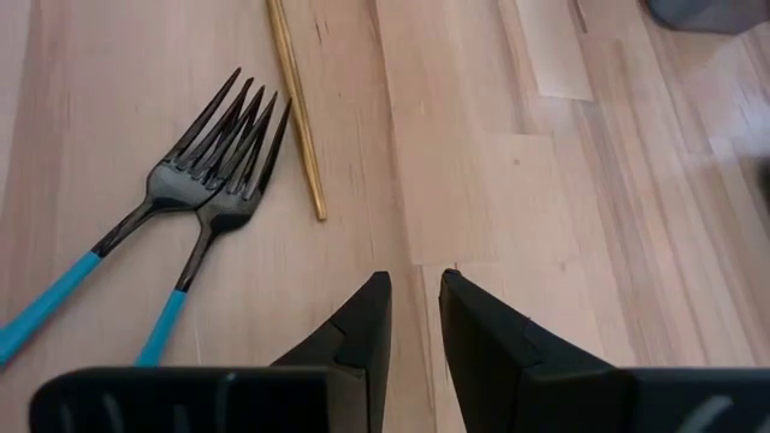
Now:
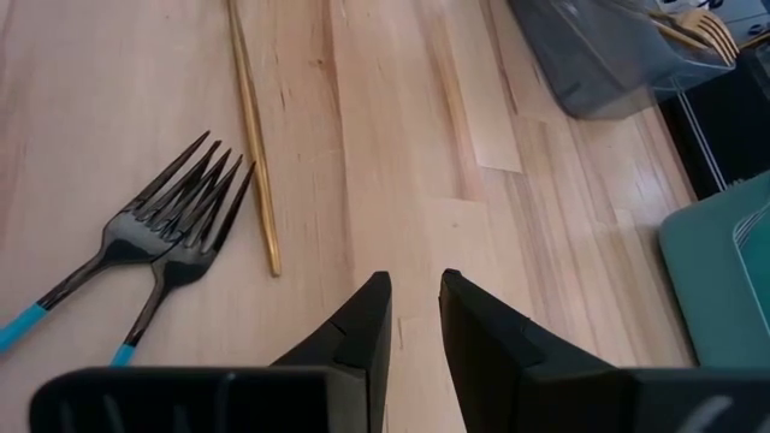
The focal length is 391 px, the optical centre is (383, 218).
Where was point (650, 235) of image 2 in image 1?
[755, 166]
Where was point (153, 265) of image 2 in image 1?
[198, 212]
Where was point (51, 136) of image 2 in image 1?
[90, 87]
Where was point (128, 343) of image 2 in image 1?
[179, 289]
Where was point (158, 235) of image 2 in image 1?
[200, 182]
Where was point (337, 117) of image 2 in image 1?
[379, 48]
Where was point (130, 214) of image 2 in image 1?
[171, 163]
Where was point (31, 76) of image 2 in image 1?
[66, 27]
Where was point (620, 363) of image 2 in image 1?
[714, 312]
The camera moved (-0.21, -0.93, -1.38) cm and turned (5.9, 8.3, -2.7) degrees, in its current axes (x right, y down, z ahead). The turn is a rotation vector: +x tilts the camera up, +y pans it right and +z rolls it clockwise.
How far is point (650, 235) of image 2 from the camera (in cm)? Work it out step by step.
Same point in image 1: (755, 166)
Lens distortion: small
Without the rotation = (755, 166) rotated by (-5.9, -8.3, 2.7) degrees = (659, 224)
Shift in y = 224 - 235 = -11 px
Pixels from centre = 224 - 218 = 6 px
Depth = (focal length * move down - pixels from centre * move ahead) / shift = (391 * (-0.93) - 6 * (-1.38)) / (-11) = (-363.63 - (-8.28)) / (-11) = -355.35 / (-11) = 32.3 cm
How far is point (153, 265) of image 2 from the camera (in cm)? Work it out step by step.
Same point in image 1: (198, 212)
Lens distortion: small
Without the rotation = (198, 212) rotated by (-5.9, -8.3, 2.7) degrees = (122, 243)
Shift in x = 122 - 153 = -31 px
Pixels from centre = 122 - 383 = -261 px
Depth = (focal length * move right - pixels from centre * move ahead) / shift = (391 * (-0.21) - (-261) * (-1.38)) / (-31) = (-82.11 - 360.18) / (-31) = -442.29 / (-31) = 14.3 cm
